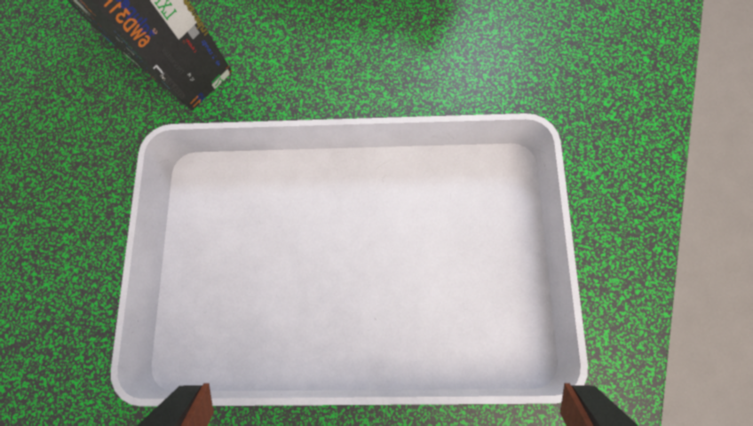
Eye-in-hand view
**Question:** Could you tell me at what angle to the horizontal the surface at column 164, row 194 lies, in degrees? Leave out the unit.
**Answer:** 90

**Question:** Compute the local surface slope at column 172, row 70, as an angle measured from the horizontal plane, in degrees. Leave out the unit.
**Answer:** 90

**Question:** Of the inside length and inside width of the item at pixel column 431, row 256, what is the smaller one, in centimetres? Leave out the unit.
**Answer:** 12

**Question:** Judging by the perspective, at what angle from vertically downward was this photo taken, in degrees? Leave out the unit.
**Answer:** 15

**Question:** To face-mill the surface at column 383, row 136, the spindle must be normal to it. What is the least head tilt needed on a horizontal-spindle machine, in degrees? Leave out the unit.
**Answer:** 0

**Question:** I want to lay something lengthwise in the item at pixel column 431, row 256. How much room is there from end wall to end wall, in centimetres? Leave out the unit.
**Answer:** 18

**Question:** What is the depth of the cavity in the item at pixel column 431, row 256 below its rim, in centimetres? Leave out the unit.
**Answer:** 3

